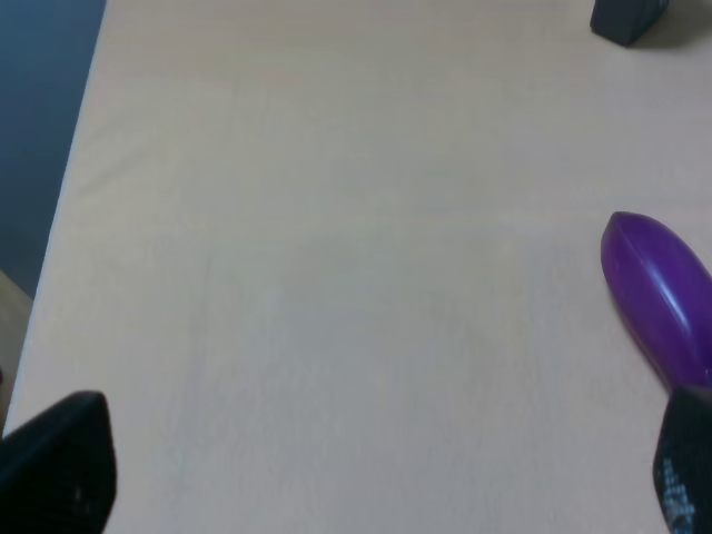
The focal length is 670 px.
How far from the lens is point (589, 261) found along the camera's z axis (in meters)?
0.402

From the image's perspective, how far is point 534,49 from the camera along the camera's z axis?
1.639 ft

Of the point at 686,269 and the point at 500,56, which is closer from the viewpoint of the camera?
the point at 686,269

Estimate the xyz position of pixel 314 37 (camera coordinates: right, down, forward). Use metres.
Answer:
(-0.031, -0.173, 0.520)

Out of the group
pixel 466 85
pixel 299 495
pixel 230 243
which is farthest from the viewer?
pixel 466 85

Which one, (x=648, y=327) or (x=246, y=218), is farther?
(x=246, y=218)

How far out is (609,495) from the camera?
1.089 ft

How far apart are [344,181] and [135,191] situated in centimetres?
13.9

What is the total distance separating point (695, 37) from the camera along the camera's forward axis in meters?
0.495

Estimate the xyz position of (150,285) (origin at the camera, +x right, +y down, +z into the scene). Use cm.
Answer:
(-12.3, 1.3, 41.0)

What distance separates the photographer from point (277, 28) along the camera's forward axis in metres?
0.527

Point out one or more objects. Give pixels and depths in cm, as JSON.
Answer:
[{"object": "eggplant", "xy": [656, 295], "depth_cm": 34.3}]

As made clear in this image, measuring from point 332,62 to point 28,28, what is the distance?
373 mm

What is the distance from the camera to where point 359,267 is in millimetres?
409

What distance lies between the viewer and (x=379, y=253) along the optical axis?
413 mm

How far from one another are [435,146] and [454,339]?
144mm

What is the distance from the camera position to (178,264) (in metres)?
0.418

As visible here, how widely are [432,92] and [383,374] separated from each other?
0.712ft
